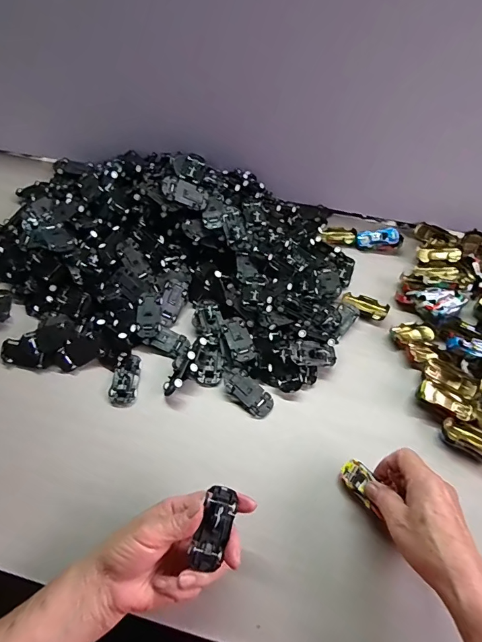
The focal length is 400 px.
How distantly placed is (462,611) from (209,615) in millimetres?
203

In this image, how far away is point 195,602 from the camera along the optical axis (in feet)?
1.157

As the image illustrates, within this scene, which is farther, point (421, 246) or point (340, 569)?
point (421, 246)

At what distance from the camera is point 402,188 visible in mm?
1178

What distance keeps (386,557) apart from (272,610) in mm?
120

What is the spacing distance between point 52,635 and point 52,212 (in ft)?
1.597

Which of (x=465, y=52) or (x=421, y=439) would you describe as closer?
(x=421, y=439)

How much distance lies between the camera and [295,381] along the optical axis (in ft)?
1.542

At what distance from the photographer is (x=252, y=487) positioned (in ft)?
1.385

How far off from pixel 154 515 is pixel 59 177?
0.504 metres

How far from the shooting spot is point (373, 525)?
401 millimetres

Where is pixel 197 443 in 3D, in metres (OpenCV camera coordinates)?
(-0.048, 0.136, 0.447)

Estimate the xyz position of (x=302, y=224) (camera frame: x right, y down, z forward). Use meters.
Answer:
(0.099, -0.155, 0.642)

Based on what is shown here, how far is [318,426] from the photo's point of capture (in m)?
0.457

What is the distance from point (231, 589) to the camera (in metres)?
0.367

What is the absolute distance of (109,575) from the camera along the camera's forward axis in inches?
12.83

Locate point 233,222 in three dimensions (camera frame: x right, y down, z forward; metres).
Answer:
(-0.010, -0.136, 0.552)

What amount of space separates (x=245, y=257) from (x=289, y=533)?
34.9 centimetres

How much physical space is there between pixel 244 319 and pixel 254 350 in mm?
49

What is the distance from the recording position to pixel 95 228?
53.7 centimetres

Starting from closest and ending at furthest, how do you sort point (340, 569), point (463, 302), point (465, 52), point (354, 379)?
point (340, 569), point (354, 379), point (463, 302), point (465, 52)

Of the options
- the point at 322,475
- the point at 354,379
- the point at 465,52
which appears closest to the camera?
the point at 322,475

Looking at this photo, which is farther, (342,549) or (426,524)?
(342,549)
